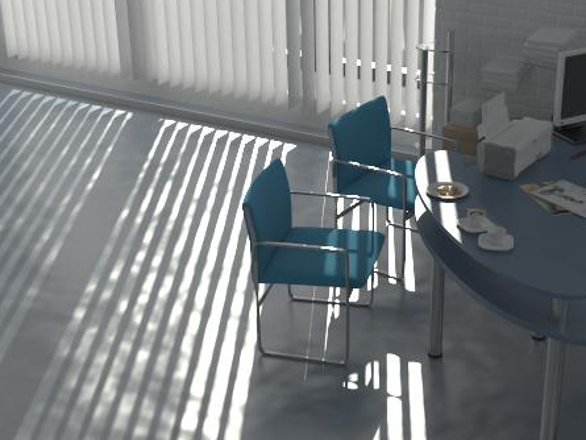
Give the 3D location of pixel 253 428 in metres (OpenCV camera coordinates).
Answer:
(-0.15, 0.81, 4.53)

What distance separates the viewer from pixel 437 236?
4298 mm

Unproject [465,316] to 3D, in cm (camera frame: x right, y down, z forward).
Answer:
(78, 44, 526)

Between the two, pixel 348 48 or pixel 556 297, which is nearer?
pixel 556 297

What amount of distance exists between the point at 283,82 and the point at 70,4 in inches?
64.4

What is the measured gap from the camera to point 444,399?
4667 mm

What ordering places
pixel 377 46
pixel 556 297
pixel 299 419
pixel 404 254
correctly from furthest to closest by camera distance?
pixel 377 46 → pixel 404 254 → pixel 299 419 → pixel 556 297

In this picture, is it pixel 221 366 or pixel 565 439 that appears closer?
pixel 565 439

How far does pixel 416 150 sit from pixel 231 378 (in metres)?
2.67

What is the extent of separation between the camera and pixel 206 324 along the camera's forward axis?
5.26 meters

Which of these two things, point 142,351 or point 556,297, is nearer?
point 556,297

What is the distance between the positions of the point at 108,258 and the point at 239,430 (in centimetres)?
164

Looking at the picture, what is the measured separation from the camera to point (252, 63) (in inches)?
291

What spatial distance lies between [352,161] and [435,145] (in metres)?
0.85

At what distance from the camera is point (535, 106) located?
640 cm

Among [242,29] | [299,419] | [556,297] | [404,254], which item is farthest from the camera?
[242,29]

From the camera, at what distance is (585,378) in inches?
188

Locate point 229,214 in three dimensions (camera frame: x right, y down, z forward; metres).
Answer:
(-0.34, -0.03, 6.31)

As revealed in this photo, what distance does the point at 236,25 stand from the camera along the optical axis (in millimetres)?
7326

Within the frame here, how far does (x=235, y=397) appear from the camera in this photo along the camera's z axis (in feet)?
15.5

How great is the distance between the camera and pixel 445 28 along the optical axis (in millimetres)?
6502

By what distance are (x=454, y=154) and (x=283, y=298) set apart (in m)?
1.24

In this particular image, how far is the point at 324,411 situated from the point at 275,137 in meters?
2.99
